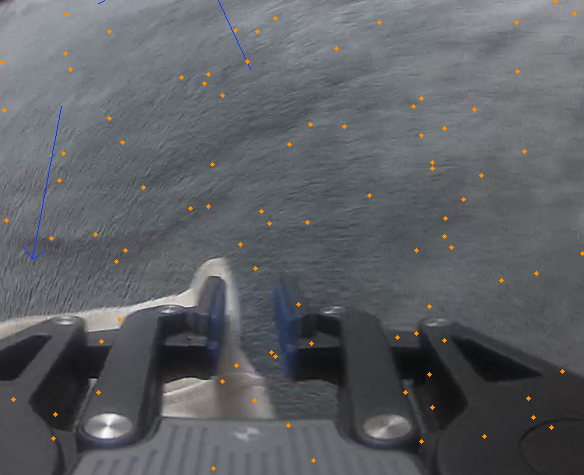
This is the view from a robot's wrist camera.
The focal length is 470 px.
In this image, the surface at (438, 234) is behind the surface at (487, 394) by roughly 11.6 centimeters.
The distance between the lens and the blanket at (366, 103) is 24.3 centimeters.
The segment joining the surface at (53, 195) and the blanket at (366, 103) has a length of 18.7 centimeters.
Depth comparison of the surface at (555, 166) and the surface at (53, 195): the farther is the surface at (53, 195).
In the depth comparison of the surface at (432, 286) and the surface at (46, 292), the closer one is the surface at (432, 286).
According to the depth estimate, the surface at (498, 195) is 18.8 centimeters from the camera.
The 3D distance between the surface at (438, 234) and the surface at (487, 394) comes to 12.2 centimeters.
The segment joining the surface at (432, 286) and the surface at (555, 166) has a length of 8.4 centimeters.
